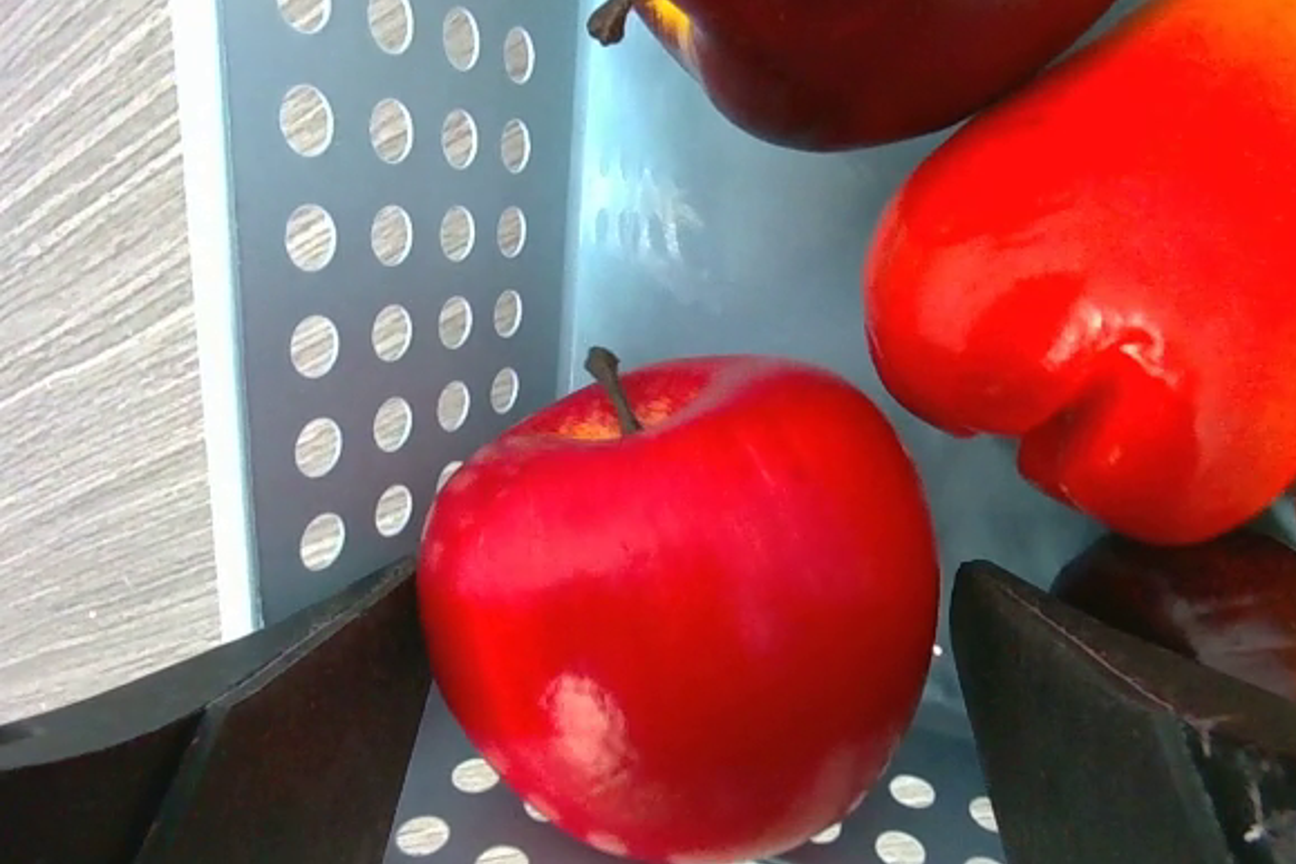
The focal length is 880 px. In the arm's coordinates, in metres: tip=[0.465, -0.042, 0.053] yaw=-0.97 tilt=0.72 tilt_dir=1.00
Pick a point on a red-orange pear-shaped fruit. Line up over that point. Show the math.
Red-orange pear-shaped fruit: at (1142, 238)
Where the gripper would land: (691, 576)
Offset right in the picture ~ 0.063 m
Offset up in the picture ~ 0.054 m
Picture right, in the arm's axes = (cos(yaw), sin(yaw)) = (cos(-0.97), sin(-0.97)) = (0.565, -0.825)
Picture up, in the arm's axes = (-sin(yaw), cos(yaw)) = (0.825, 0.565)
Move = offset right * picture right + offset up * picture up = 0.063 * (0.565, -0.825) + 0.054 * (0.825, 0.565) = (0.080, -0.021) m
Target = tip + move = (0.465, -0.042) + (0.080, -0.021) = (0.545, -0.063) m
Distance to move = sqrt(0.080**2 + (-0.021)**2) = 0.083 m
Lined up before moving (within 0.02 m)? 0.083 >= 0.02, so no
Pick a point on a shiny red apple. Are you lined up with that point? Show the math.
Shiny red apple: at (695, 529)
Where the gripper would land: (691, 576)
Offset right in the picture ~ 0.016 m
Offset up in the picture ~ 0.021 m
Picture right, in the arm's axes = (cos(yaw), sin(yaw)) = (cos(-0.97), sin(-0.97)) = (0.565, -0.825)
Picture up, in the arm's axes = (-sin(yaw), cos(yaw)) = (0.825, 0.565)
Move = offset right * picture right + offset up * picture up = 0.016 * (0.565, -0.825) + 0.021 * (0.825, 0.565) = (0.026, -0.001) m
Target = tip + move = (0.465, -0.042) + (0.026, -0.001) = (0.491, -0.043) m
Distance to move = sqrt(0.026**2 + (-0.001)**2) = 0.026 m
Lined up (within 0.02 m)? 0.026 >= 0.02, so no
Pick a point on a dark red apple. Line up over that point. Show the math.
Dark red apple: at (874, 14)
Where the gripper would land: (691, 576)
Offset right in the picture ~ 0.032 m
Offset up in the picture ~ 0.077 m
Picture right, in the arm's axes = (cos(yaw), sin(yaw)) = (cos(-0.97), sin(-0.97)) = (0.565, -0.825)
Picture up, in the arm's axes = (-sin(yaw), cos(yaw)) = (0.825, 0.565)
Move = offset right * picture right + offset up * picture up = 0.032 * (0.565, -0.825) + 0.077 * (0.825, 0.565) = (0.082, 0.017) m
Target = tip + move = (0.465, -0.042) + (0.082, 0.017) = (0.547, -0.025) m
Distance to move = sqrt(0.082**2 + 0.017**2) = 0.084 m
Lined up before moving (within 0.02 m)? 0.084 >= 0.02, so no
